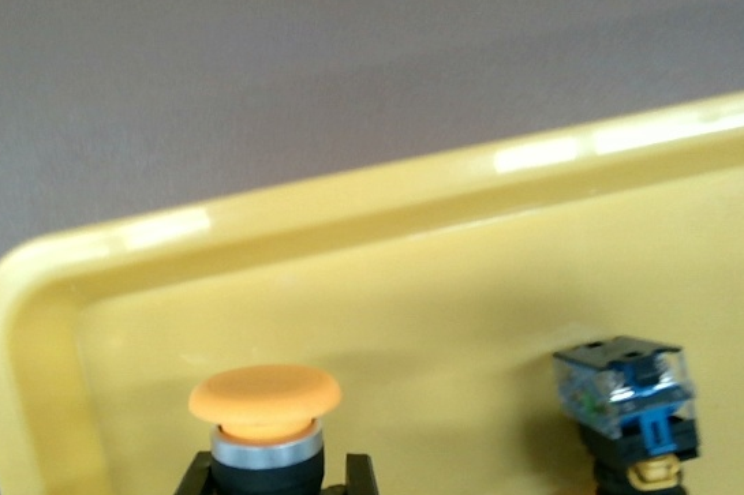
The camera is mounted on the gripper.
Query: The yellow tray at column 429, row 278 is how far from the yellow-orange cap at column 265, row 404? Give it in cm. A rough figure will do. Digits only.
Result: 10
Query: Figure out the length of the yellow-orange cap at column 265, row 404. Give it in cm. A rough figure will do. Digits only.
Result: 4
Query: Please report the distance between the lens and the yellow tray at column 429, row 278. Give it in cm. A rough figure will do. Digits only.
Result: 20
